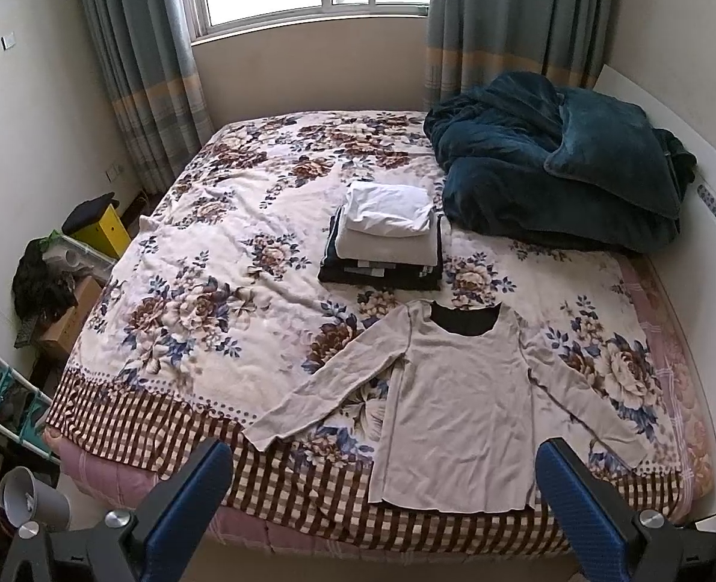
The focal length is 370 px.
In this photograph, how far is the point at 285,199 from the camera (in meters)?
0.888

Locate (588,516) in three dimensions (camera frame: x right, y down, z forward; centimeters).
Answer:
(6.6, 6.3, 7.6)

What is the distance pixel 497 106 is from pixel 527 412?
2.383ft

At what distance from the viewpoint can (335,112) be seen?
124.1 centimetres

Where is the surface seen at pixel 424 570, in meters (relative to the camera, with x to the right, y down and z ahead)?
(0.128, 0.568, 0.588)

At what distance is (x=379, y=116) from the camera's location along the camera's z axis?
118.3 centimetres

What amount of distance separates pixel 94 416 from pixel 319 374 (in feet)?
1.432

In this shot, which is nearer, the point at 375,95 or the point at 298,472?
the point at 298,472

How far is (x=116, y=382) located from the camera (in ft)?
1.865

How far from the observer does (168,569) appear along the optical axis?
7.0cm

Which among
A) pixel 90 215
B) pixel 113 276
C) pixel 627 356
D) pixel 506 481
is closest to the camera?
pixel 506 481

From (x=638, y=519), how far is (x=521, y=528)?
416mm

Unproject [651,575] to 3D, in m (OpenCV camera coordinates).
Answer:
(0.064, 0.061, 0.042)

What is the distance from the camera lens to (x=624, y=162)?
553 mm

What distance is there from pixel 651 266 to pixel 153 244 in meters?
1.246

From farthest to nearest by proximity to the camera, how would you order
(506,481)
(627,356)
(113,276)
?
(113,276)
(627,356)
(506,481)

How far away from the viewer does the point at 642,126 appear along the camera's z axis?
609 millimetres

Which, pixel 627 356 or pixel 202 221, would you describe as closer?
pixel 627 356

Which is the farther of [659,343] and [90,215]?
[90,215]

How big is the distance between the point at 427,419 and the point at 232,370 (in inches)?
12.53

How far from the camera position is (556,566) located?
0.548 meters

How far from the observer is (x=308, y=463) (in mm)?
460

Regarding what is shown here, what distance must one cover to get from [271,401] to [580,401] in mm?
479
